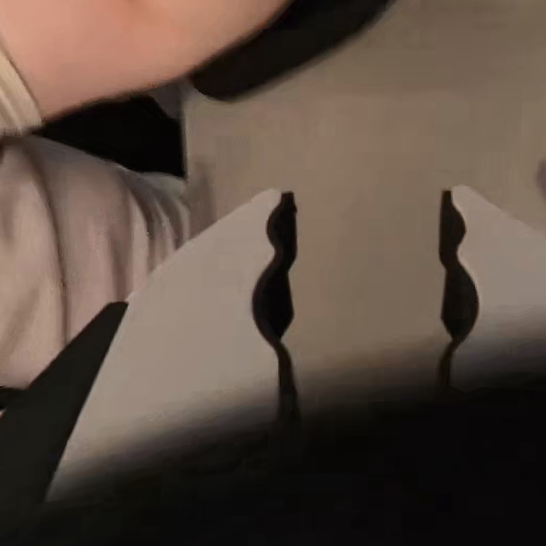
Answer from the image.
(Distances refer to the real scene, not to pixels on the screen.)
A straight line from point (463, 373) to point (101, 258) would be 367 mm long.
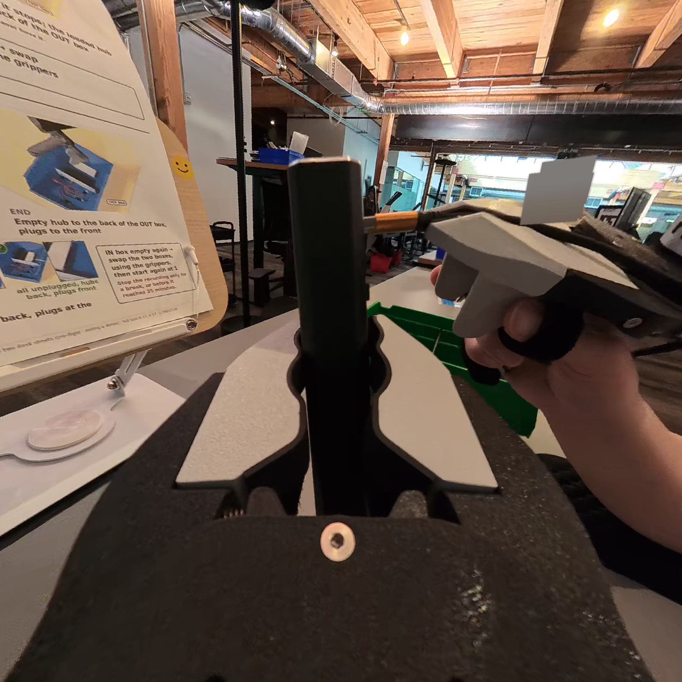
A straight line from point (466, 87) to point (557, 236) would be 6619 mm long.
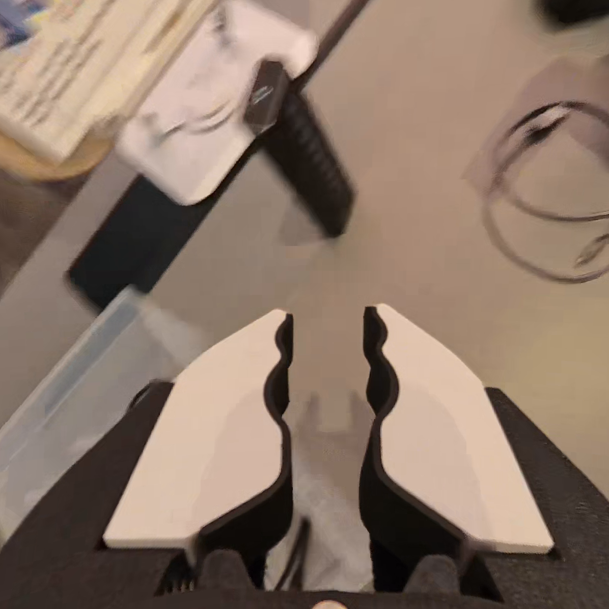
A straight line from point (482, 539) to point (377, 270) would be 337 mm long.
